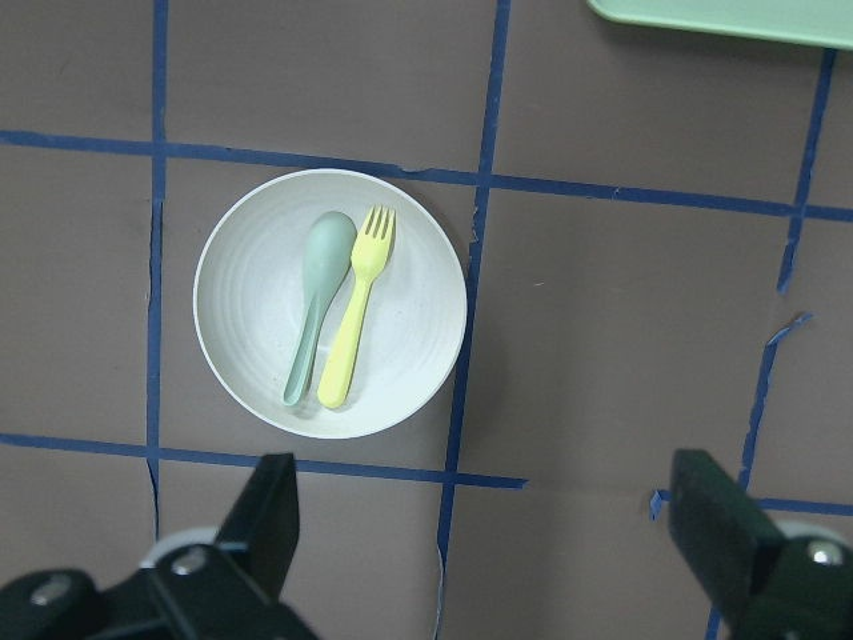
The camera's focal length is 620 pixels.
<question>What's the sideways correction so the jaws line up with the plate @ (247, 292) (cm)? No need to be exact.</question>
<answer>left by 16 centimeters</answer>
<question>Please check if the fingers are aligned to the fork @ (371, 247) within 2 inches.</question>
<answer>no</answer>
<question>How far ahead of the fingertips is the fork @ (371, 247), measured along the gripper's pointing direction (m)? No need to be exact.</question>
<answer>0.30 meters</answer>
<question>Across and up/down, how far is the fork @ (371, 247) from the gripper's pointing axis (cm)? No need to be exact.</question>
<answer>left by 7 centimeters and up by 3 centimeters</answer>
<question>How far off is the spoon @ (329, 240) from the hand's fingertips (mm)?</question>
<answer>318 millimeters</answer>
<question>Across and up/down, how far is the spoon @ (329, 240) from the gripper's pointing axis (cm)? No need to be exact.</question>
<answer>left by 10 centimeters and up by 3 centimeters</answer>
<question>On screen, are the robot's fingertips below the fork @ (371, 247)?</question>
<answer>yes</answer>
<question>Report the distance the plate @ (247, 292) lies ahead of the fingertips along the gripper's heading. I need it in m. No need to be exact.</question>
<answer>0.30 meters</answer>
